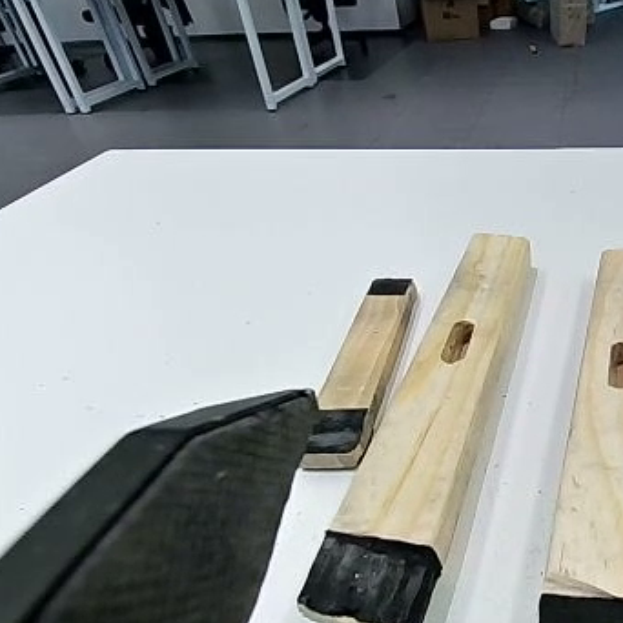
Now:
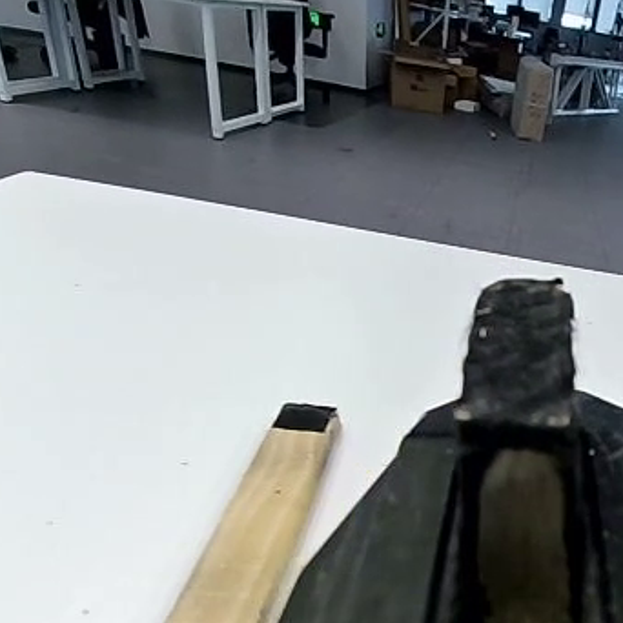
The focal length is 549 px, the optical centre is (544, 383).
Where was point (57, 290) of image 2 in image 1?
[148, 228]
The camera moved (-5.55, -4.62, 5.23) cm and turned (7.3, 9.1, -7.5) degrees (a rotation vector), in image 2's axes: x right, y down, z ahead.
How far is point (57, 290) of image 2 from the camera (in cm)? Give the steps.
Same point in image 1: (148, 228)
Lens distortion: small
With the camera's turn undone = (148, 228) rotated by (-7.3, -9.1, 7.5) degrees = (39, 225)
Parallax in y = 225 − 290 = -65 px
Pixels from centre = 225 − 383 = -158 px
Depth = (focal length × move down − pixels from centre × move ahead) / parallax = (549 × (-4.62) − (-158) × 5.23) / (-65) = (-2536.38 − (-826.34)) / (-65) = -1710.04 / (-65) = 26.3 cm
